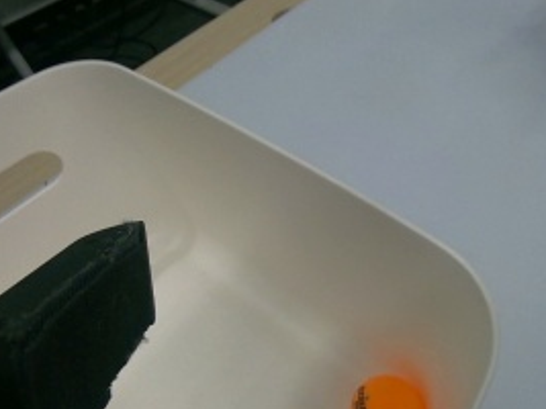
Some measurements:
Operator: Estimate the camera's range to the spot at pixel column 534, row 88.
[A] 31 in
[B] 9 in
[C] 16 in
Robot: [C]
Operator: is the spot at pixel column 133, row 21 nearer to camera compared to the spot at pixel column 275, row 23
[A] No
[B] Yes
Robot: [A]
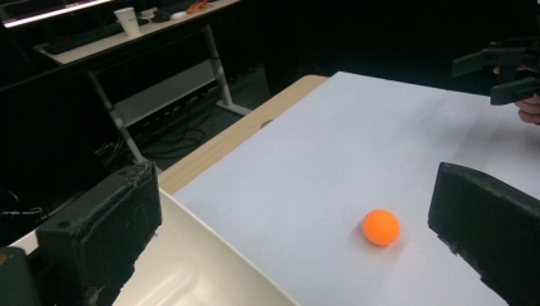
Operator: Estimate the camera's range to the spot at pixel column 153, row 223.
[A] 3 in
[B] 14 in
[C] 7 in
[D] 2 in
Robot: [A]
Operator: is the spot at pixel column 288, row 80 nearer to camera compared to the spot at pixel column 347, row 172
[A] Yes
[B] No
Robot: [B]
